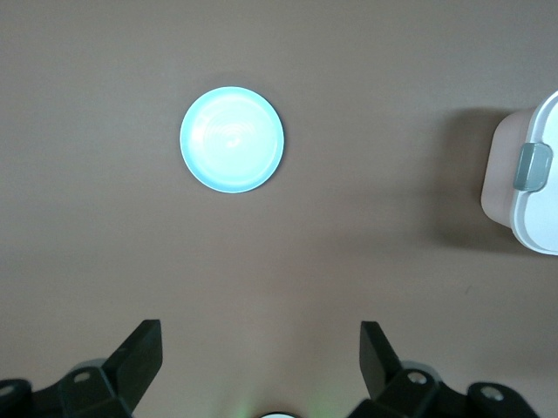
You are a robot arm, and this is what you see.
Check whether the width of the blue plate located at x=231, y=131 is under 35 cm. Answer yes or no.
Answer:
Yes.
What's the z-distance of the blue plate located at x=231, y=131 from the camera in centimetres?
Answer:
The blue plate located at x=231, y=131 lies at roughly 60.7 cm from the camera.
